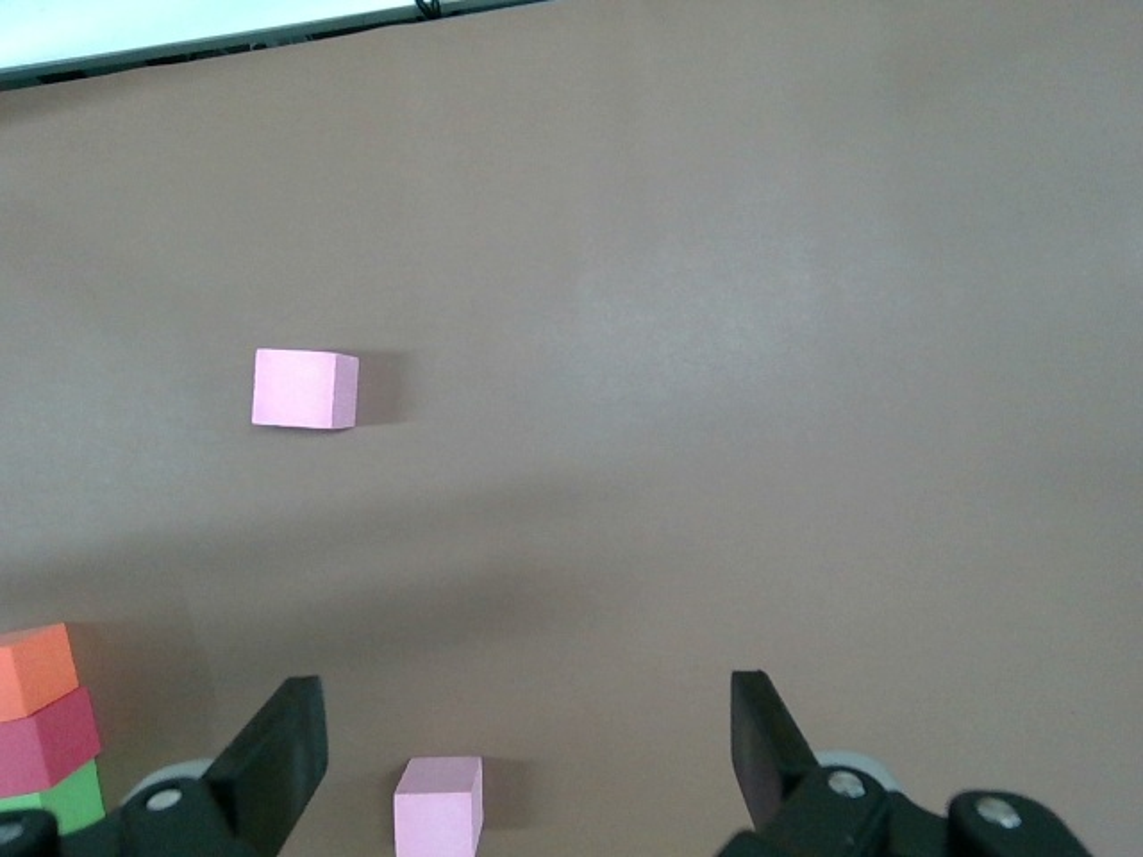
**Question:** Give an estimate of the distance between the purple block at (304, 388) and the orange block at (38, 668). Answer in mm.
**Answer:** 330

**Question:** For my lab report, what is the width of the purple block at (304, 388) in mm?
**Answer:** 77

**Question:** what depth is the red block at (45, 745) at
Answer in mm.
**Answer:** 550

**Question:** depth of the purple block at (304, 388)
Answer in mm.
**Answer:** 530

